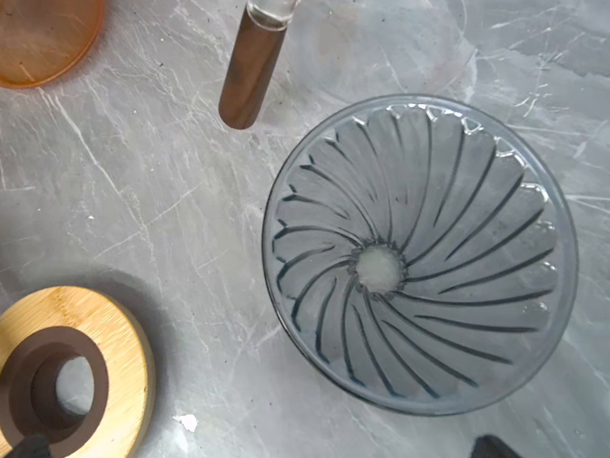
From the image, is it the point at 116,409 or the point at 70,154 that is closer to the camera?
the point at 116,409

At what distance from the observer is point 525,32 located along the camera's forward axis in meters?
0.266

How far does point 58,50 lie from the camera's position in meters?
0.269

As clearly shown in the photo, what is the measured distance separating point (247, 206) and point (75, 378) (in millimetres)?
135

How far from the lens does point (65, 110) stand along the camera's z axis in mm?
262

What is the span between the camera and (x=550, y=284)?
153 millimetres

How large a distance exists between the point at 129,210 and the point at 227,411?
4.91 inches

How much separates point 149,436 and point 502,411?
7.27 inches

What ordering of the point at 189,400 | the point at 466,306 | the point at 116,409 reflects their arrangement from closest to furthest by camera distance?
the point at 466,306 → the point at 116,409 → the point at 189,400

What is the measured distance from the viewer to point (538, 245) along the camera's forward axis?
159 mm

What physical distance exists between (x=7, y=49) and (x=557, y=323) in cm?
35.3

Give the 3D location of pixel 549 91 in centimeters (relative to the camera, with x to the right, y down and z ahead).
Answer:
(14.3, -7.6, 25.7)

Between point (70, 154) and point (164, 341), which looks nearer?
point (164, 341)

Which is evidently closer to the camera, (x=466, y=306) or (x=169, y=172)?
(x=466, y=306)

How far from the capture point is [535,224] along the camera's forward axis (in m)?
0.160

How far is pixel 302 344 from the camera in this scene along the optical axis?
0.145 m

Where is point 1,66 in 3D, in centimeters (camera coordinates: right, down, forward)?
(-21.3, -10.6, 26.7)

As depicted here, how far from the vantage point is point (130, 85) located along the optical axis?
0.264m

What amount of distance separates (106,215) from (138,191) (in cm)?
2.4

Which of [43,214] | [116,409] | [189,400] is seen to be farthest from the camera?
[43,214]

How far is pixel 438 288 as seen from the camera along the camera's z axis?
195mm

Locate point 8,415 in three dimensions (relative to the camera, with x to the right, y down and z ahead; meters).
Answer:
(-0.151, 0.088, 0.195)

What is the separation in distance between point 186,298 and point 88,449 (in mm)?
83
